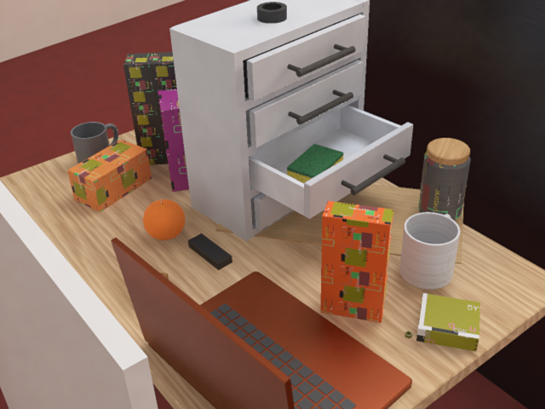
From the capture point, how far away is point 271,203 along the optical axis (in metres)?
1.14

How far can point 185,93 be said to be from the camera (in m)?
1.09

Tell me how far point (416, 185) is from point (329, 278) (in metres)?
0.81

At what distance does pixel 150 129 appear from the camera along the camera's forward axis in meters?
1.32

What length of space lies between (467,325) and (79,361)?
563mm

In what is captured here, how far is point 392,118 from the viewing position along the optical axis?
1.68 m

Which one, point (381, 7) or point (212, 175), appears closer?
point (212, 175)

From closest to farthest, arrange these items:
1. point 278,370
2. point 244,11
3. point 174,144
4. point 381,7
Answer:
point 278,370 < point 244,11 < point 174,144 < point 381,7

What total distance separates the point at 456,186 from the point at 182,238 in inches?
18.88

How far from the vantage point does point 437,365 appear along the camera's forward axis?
916 millimetres

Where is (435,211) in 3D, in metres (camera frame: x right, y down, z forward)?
(0.285, 0.013, 1.161)

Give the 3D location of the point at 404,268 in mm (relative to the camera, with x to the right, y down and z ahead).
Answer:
(208, 102, 1050)

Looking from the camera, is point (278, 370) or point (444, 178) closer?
point (278, 370)

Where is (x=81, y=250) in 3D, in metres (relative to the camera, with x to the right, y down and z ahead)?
(-0.330, 0.079, 1.147)

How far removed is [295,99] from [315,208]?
0.18 meters

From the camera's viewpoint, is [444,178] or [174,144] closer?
[444,178]

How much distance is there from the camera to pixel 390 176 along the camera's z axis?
1.77 metres

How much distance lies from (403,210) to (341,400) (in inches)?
17.88

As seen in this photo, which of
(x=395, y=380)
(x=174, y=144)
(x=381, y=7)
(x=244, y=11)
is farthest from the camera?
(x=381, y=7)

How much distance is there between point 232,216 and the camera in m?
1.15

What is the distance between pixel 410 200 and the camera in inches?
48.66

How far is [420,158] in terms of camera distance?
1.66m

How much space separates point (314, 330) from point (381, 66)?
0.88 metres
